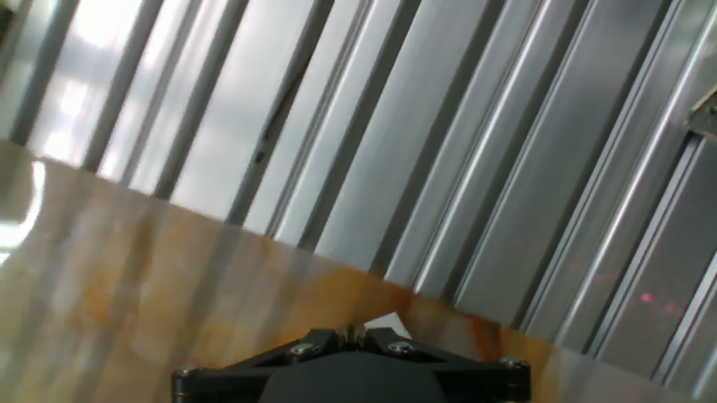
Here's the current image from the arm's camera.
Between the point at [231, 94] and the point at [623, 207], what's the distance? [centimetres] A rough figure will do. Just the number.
21

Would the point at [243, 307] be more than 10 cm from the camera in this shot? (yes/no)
Yes

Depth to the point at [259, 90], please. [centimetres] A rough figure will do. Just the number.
26

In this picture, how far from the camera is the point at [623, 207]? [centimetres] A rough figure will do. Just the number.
26

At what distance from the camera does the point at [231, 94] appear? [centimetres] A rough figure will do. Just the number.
26

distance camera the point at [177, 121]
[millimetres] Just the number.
265

